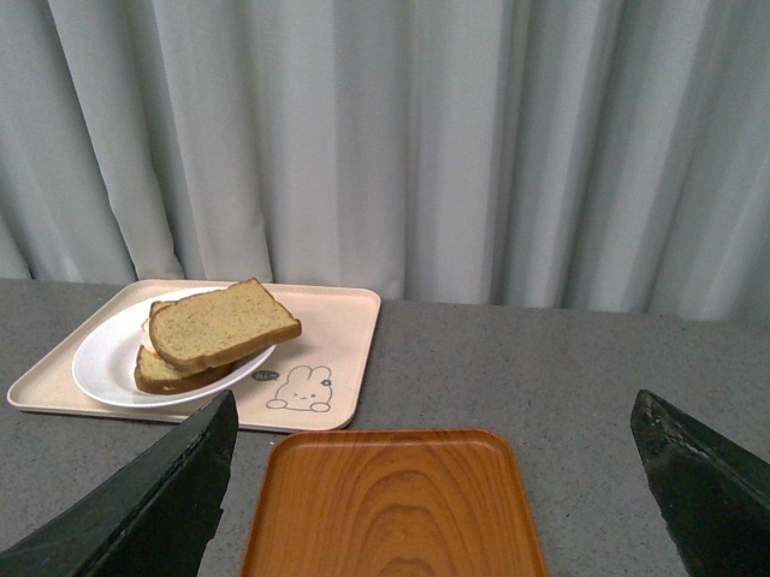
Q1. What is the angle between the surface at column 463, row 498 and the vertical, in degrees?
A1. 89 deg.

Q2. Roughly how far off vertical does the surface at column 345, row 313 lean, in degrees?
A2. 89 deg.

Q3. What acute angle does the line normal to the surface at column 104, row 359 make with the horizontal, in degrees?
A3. 75 deg.

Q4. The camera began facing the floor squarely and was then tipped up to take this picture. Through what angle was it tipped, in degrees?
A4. 61 deg.

